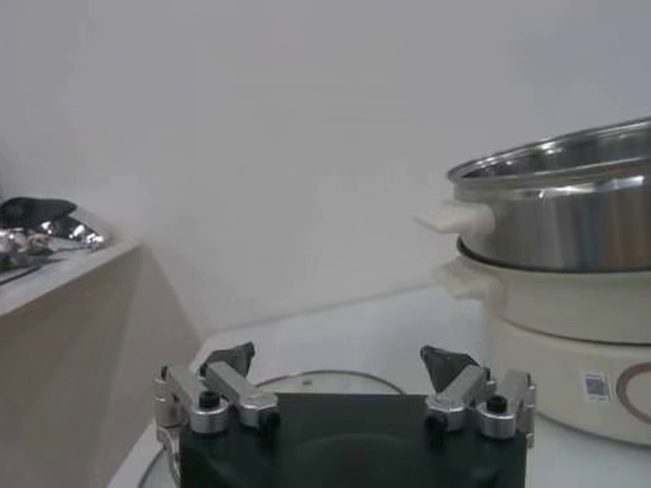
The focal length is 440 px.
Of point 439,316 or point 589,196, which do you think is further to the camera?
point 439,316

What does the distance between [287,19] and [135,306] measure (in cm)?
55.9

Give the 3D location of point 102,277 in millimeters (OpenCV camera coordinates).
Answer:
(-401, 61, 780)

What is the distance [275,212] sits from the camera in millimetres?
747

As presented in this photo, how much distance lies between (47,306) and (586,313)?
0.856 m

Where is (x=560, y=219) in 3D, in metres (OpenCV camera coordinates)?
(0.159, -0.017, 0.295)

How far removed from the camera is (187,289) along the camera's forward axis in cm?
78.3

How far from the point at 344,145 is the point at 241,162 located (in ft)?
0.566

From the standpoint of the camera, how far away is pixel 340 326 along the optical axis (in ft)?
2.279

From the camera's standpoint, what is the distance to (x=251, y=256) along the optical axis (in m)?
0.765

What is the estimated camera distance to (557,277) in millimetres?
307

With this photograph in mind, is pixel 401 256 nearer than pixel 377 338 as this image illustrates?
No

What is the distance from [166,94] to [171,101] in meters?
0.013

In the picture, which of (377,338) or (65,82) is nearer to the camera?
(377,338)

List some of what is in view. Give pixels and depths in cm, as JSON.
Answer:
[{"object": "steamer", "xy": [614, 199], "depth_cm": 27.2}]

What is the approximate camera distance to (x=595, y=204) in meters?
0.278

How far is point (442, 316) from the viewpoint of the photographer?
64.4 centimetres

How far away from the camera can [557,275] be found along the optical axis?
0.306 meters
